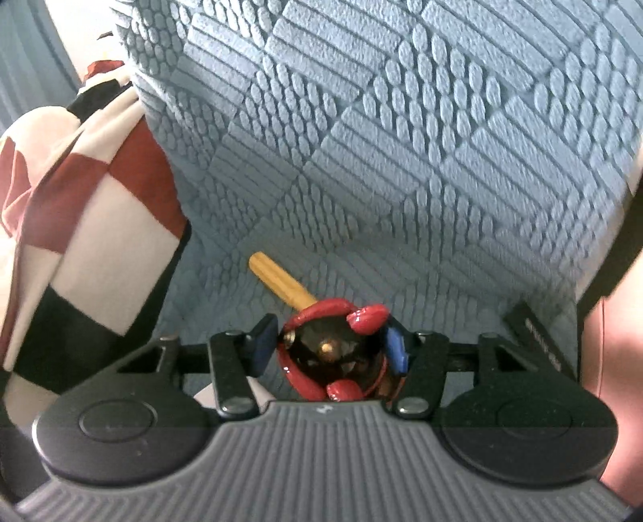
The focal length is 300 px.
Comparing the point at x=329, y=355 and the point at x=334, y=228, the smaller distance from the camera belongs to the point at x=329, y=355.
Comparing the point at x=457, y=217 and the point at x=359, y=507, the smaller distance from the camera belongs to the point at x=359, y=507.
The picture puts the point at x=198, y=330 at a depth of 27.1cm.
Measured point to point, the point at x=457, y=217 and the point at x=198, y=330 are 25.4cm apart.
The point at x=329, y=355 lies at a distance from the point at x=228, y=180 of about 19.9cm.
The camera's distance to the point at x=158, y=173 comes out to 28.0cm.
